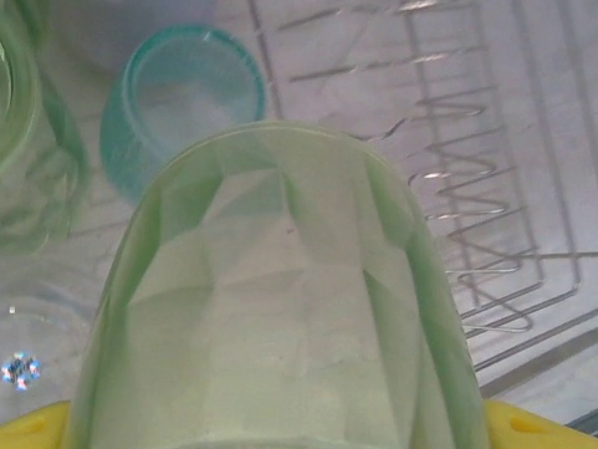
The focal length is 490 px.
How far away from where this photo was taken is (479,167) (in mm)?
386

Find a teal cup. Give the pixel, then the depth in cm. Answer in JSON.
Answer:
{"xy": [185, 101], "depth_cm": 17.9}

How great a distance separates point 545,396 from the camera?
399mm

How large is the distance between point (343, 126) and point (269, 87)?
2.29 inches

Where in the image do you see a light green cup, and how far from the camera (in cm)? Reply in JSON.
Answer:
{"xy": [279, 311], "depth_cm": 7.5}

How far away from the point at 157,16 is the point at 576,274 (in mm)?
385

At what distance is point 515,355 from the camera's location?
389 mm

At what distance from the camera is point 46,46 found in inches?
10.73

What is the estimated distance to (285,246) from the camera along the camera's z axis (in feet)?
0.273

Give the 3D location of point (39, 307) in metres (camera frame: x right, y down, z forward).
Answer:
(-0.092, 0.029, 0.166)

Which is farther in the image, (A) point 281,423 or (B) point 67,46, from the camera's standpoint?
(B) point 67,46

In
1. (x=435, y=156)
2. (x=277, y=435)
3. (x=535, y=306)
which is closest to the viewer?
(x=277, y=435)

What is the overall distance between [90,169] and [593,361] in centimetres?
42.6

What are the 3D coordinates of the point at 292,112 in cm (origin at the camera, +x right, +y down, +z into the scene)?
(-0.5, -7.4, 32.8)

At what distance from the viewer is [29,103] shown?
0.126 metres

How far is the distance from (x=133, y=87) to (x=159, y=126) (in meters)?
0.016

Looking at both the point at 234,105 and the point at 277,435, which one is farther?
the point at 234,105

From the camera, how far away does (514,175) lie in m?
0.400

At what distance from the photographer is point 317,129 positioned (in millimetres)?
329
